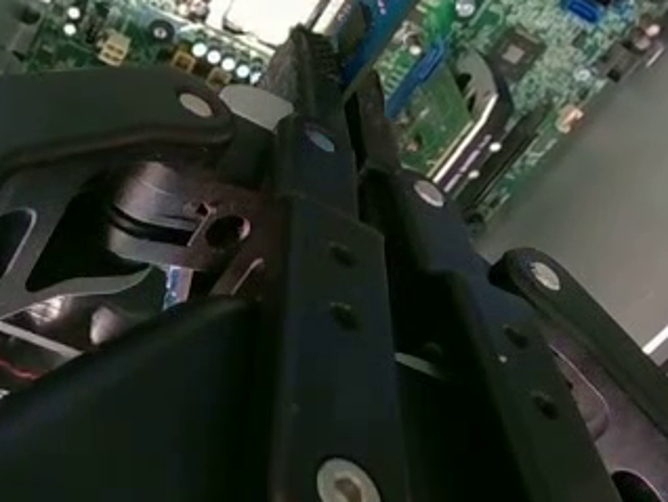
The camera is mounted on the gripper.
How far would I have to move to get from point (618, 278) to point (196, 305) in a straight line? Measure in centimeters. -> 28.8 cm
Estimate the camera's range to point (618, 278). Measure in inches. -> 13.7 in
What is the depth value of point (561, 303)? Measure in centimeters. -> 12.3 cm
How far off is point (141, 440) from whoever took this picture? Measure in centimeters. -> 7.1 cm
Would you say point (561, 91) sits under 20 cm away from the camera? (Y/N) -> N
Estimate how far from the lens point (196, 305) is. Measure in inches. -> 3.5 in
